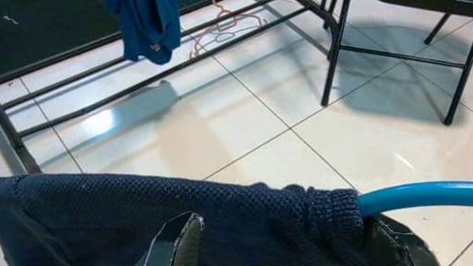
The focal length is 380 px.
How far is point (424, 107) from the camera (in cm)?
120.7
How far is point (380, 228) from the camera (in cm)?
9.4
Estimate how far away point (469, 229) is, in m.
0.99
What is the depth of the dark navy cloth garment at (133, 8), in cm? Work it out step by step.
Physical span ≈ 14.8 cm
Opposite edges: (110, 9), (178, 7)
Span in the image = √((178 - 110)² + (9 - 7)²) = 68 px
Distance = focal length · physical span / span in the image = 380 · 14.8 / 68 = 82.7 cm
